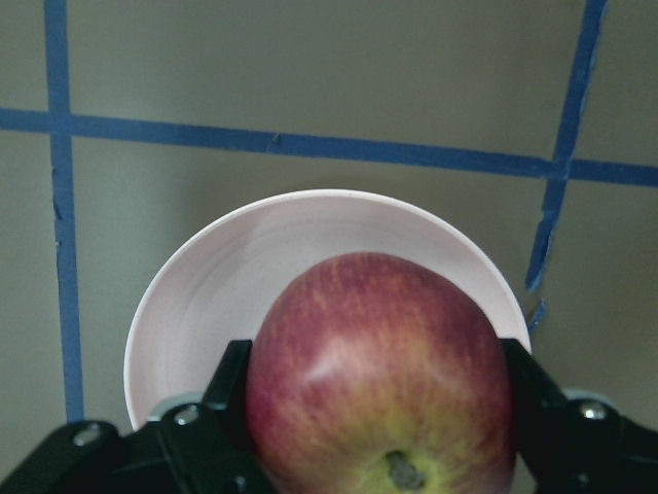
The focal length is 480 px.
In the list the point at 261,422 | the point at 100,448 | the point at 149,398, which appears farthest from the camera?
the point at 149,398

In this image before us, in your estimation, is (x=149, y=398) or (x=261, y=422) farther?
(x=149, y=398)

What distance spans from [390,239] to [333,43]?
9.2 cm

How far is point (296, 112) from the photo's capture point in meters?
0.224

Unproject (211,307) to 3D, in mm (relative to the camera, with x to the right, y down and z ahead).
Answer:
(-62, 30, 237)

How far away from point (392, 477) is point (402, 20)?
186 mm

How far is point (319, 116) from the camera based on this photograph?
224 millimetres

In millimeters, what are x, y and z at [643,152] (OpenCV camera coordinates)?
(148, -45, 232)

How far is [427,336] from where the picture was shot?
0.119m

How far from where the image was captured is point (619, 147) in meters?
0.231

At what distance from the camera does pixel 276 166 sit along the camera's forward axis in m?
0.230

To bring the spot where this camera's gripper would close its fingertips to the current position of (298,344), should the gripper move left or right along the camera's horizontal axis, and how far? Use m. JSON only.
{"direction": "left", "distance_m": 0.021}

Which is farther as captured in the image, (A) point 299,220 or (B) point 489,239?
(B) point 489,239

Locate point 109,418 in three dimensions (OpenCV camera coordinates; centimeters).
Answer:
(-12.5, 9.5, 26.3)

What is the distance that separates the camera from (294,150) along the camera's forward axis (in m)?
0.228

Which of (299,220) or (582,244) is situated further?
(582,244)

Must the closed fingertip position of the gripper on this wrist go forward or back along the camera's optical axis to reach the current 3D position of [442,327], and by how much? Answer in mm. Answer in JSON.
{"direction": "back", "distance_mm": 37}

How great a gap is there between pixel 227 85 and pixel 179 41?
0.028 metres

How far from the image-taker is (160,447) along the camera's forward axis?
0.094m

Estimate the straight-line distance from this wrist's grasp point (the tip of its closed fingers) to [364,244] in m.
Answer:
0.080

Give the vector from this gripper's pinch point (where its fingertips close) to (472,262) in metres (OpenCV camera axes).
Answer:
(0.049, -0.031, 0.058)

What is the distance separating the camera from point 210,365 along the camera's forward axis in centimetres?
24.7

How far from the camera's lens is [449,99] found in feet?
0.733

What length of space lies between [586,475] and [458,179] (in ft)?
0.563

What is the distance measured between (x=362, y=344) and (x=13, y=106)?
8.08 inches

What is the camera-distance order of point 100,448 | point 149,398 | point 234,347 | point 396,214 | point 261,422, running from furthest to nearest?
point 149,398 > point 396,214 > point 234,347 > point 261,422 > point 100,448

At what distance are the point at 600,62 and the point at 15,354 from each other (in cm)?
32.4
